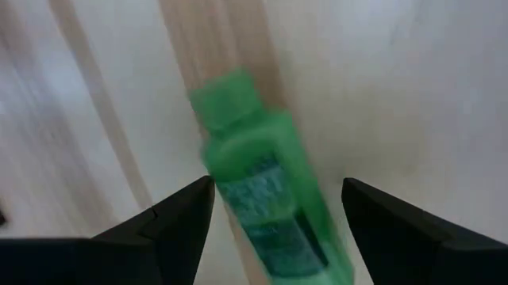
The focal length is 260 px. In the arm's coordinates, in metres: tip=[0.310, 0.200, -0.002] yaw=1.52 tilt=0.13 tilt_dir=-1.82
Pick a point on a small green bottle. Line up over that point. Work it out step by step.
Small green bottle: at (266, 198)
Spot straight below the gripper: (278, 187)
Gap right in the picture ≈ -0.004 m
Gap up in the picture ≈ 0.003 m
Picture right, in the arm's axes = (cos(yaw), sin(yaw)) = (cos(1.52), sin(1.52)) = (0.051, 0.999)
Picture up, in the arm's axes = (-sin(yaw), cos(yaw)) = (-0.999, 0.051)
Move = gap right * picture right + gap up * picture up = -0.004 * (0.051, 0.999) + 0.003 * (-0.999, 0.051) = (-0.003, -0.004) m
Target = tip + move = (0.310, 0.200) + (-0.003, -0.004) = (0.307, 0.196) m
Distance to move = sqrt((-0.003)^2 + (-0.004)^2) = 0.005 m
Lined up already (within 0.02 m)? 0.005 < 0.02, so yes
